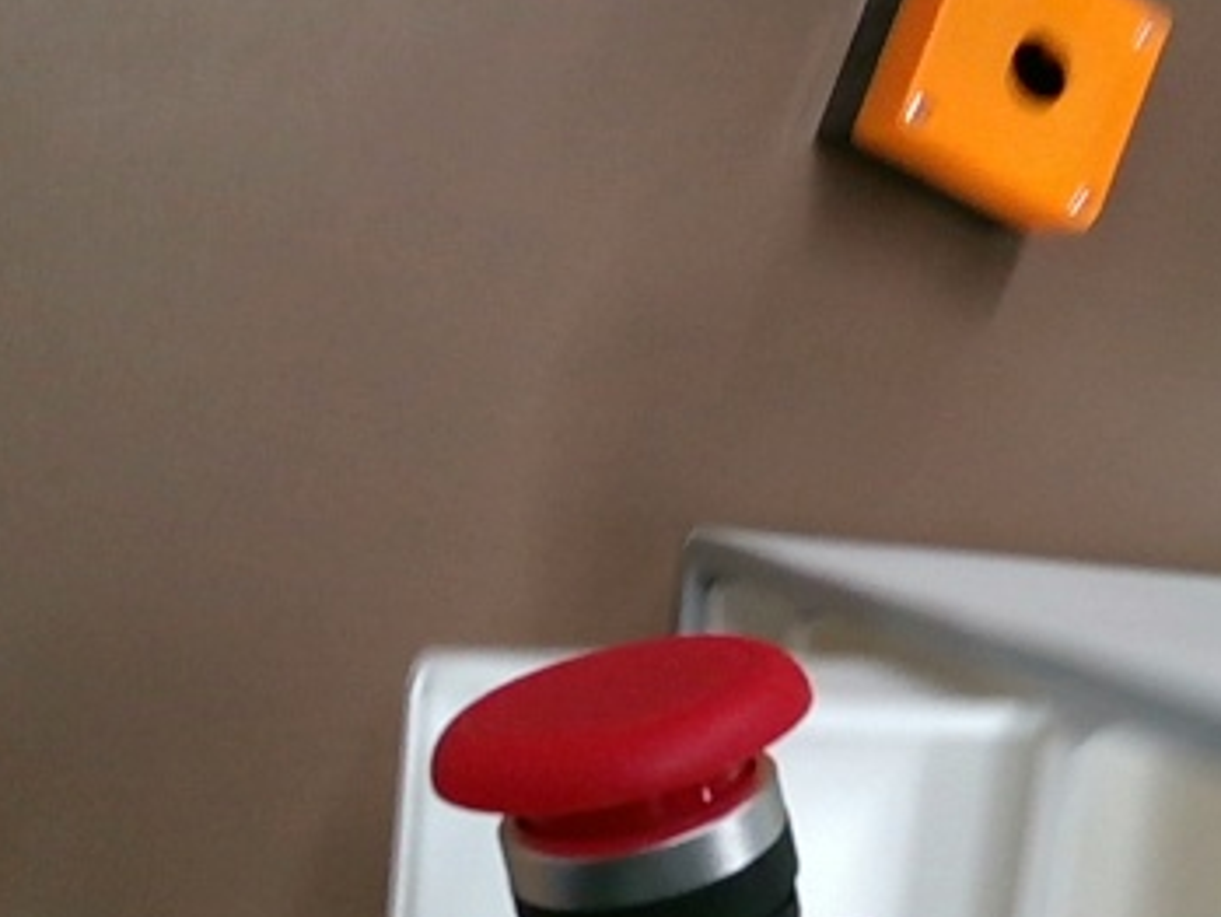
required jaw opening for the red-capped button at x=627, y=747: 3.8 cm.
